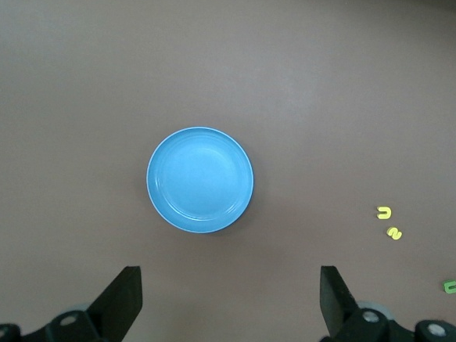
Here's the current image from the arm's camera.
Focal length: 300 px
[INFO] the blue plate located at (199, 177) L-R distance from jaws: Left 9.0 cm.
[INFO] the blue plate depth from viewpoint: 57.9 cm.
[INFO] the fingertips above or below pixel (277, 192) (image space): Below.
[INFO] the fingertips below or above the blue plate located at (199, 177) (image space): Below.
